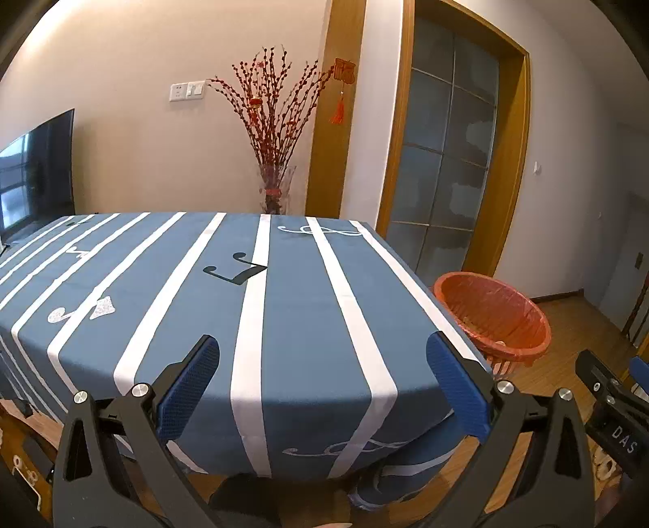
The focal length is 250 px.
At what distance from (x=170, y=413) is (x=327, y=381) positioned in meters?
0.187

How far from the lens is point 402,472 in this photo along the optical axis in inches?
13.26

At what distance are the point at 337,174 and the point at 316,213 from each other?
0.209 meters

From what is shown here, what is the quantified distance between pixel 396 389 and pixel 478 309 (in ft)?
1.464

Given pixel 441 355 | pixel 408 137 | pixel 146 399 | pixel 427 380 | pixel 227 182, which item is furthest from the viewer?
pixel 408 137

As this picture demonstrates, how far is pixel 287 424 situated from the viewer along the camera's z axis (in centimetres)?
20.8

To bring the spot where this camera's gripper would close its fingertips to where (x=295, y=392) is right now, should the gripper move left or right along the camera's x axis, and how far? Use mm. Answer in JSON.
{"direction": "left", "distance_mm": 27}

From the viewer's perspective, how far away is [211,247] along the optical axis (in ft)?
1.529

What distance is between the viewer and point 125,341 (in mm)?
211

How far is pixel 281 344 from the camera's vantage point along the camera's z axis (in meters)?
0.265

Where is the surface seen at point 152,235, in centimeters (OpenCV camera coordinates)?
(-40.2, -6.7, 48.6)

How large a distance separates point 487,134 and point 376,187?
113.6 cm

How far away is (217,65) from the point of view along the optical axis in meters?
0.767

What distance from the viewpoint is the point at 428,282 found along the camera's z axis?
73.25 inches

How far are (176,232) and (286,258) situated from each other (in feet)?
0.950

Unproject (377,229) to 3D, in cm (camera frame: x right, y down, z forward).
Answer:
(27.0, -17.4, 123.6)

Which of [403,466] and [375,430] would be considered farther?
[403,466]

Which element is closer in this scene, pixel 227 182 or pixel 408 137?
pixel 227 182

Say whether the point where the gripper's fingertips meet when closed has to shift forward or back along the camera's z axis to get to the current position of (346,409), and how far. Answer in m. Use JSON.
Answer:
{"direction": "forward", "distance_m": 0.082}

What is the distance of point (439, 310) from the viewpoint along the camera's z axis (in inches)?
14.31

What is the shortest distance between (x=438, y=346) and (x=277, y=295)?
27.6cm

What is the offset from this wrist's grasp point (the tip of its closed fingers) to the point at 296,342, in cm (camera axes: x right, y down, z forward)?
(-3.1, 5.4, 14.0)

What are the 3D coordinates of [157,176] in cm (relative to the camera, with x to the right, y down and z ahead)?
(-78.2, -41.1, 93.9)

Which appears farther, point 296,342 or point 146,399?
point 296,342

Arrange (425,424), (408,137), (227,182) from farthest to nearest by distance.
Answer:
(408,137) > (227,182) > (425,424)

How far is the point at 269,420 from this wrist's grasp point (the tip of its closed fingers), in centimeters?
14.6

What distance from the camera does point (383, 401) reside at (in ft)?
0.716
